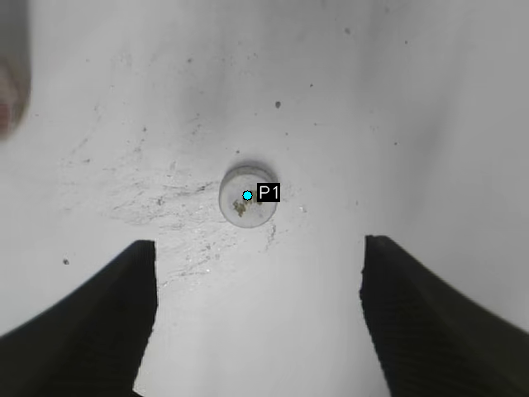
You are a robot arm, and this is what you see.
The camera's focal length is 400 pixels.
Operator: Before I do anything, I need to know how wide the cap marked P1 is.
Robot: The breadth of the cap marked P1 is about 2.8 centimetres.
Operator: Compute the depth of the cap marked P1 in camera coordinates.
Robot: Looking through the camera, the cap marked P1 is about 19.7 centimetres away.
